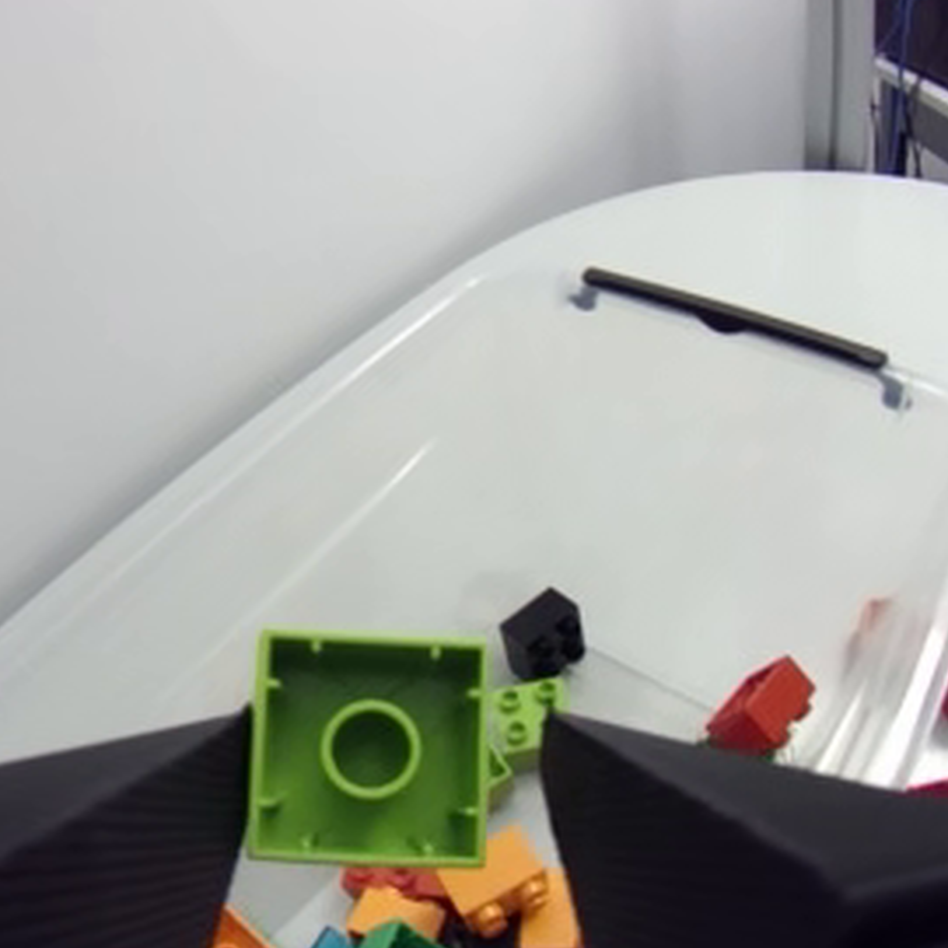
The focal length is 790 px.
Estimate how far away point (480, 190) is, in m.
0.66
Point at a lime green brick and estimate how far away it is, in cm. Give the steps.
Location: (369, 746)
Opposite edges: (365, 861), (377, 637)
Size in pixels = √((377 - 365)² + (861 - 637)²) = 224 px
Real size ≈ 3.4 cm
Distance = focal length · real size / size in pixels = 790 · 3.4 / 224 = 12.0 cm
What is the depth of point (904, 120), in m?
0.97
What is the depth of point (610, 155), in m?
0.78
